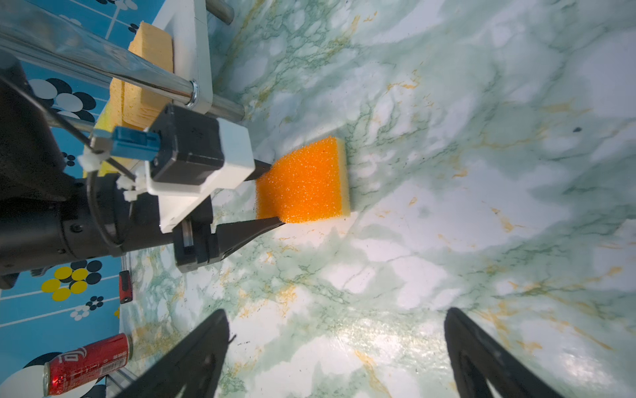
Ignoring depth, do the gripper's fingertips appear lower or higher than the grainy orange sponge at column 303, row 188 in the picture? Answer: In the picture, the gripper's fingertips appear lower than the grainy orange sponge at column 303, row 188.
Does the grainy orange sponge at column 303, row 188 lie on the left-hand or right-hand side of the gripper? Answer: I'd say left.
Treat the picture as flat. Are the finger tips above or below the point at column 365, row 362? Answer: The finger tips appear above the point at column 365, row 362 in the picture.
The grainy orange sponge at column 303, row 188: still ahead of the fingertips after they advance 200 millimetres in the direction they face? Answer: no
